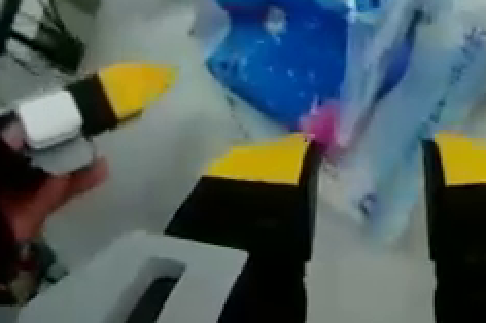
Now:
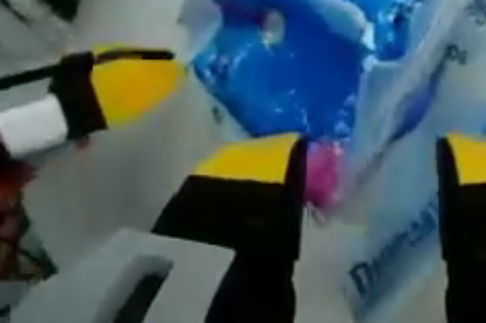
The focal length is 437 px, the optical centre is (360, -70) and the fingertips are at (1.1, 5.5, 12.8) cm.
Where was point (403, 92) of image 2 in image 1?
[383, 47]
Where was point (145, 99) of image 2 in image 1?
[157, 86]
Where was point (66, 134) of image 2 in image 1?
[81, 127]
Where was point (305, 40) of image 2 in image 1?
[304, 23]
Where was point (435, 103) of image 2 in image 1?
[412, 58]
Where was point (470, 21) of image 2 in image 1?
out of view
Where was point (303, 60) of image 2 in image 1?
[303, 41]
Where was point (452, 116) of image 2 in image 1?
[424, 65]
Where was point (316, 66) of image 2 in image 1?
[313, 43]
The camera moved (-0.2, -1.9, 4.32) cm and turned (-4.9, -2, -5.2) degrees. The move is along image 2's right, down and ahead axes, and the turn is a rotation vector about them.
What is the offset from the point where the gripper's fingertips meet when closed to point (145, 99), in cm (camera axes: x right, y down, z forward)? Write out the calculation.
In image 1: (157, 86)
Lens distortion: too large to triangulate
Estimated depth ≈ 17.6 cm
Right of the camera ≈ -10.1 cm
Down from the camera ≈ 8.0 cm
Offset = (right, down, depth) - fingertips = (-10.1, 8.0, 17.6) - (1.1, 5.5, 12.8) = (-11.2, 2.5, 4.8) cm
Would the fingertips close on that exact spot? no
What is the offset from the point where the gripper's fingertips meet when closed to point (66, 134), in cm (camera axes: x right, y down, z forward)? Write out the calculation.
In image 1: (81, 127)
Lens distortion: too large to triangulate
Estimated depth ≈ 14.2 cm
Right of the camera ≈ -12.7 cm
Down from the camera ≈ 8.9 cm
Offset = (right, down, depth) - fingertips = (-12.7, 8.9, 14.2) - (1.1, 5.5, 12.8) = (-13.8, 3.4, 1.4) cm
Would the fingertips close on that exact spot? no
